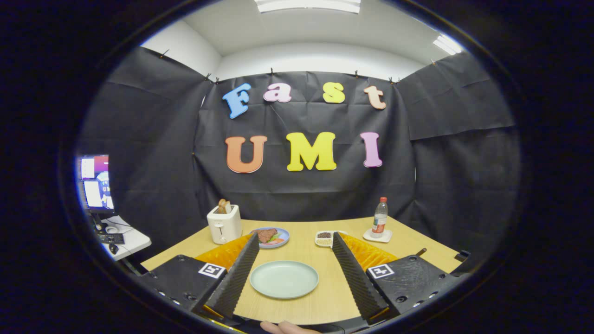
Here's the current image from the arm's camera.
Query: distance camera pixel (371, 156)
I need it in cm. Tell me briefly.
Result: Around 105.1 centimeters.
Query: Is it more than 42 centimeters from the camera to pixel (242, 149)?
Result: Yes
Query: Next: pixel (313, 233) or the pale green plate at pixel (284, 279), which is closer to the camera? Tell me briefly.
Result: The pale green plate at pixel (284, 279) is nearer the lens.
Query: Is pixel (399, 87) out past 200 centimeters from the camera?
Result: No
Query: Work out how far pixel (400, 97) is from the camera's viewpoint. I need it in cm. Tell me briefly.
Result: 98.9 centimeters, roughly.
